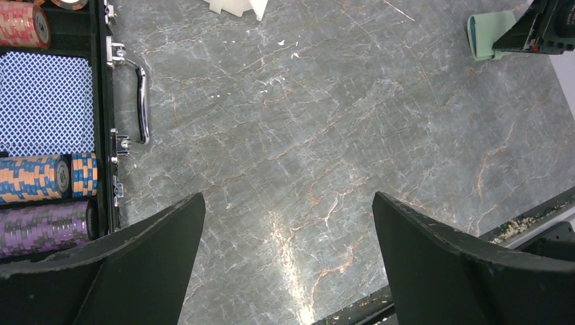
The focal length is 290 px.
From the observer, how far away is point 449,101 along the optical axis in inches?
19.19

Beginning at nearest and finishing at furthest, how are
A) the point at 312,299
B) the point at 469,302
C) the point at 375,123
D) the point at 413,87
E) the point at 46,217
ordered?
the point at 469,302 < the point at 46,217 < the point at 312,299 < the point at 375,123 < the point at 413,87

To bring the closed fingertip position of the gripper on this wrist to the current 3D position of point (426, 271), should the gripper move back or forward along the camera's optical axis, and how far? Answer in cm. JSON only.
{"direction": "back", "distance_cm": 5.8}

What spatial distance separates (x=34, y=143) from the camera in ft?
0.836

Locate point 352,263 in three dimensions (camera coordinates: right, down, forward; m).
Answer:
(0.076, 0.126, 0.372)

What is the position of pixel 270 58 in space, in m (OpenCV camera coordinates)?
(-0.028, -0.139, 0.385)

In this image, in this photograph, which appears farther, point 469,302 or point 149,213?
point 149,213

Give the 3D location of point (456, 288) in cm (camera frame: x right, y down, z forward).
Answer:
(4.2, 3.2, 7.5)

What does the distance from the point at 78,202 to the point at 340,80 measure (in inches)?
13.30

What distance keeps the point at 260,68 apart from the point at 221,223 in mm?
200

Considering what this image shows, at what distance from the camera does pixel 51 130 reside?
0.261 m

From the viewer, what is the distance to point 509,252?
0.078 m

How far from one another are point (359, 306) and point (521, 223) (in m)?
0.343

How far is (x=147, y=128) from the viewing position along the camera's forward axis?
312 mm

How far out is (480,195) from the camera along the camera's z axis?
1.550 feet

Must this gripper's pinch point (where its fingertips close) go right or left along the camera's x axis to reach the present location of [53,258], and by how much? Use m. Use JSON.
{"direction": "left", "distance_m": 0.059}

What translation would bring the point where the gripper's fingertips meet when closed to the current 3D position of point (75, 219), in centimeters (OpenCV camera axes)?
(-17.9, 2.8, 9.3)

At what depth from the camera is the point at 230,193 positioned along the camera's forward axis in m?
0.336

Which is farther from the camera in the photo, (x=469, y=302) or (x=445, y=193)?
(x=445, y=193)

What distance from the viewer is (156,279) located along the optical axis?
0.095m

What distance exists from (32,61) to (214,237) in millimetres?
238

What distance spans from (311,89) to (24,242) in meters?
0.334

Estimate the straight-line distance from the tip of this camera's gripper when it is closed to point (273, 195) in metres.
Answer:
0.206

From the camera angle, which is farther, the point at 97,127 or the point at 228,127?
the point at 228,127

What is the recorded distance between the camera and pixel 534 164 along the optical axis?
0.535m

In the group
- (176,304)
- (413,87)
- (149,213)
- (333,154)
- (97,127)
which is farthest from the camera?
(413,87)

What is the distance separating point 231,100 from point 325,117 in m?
0.126
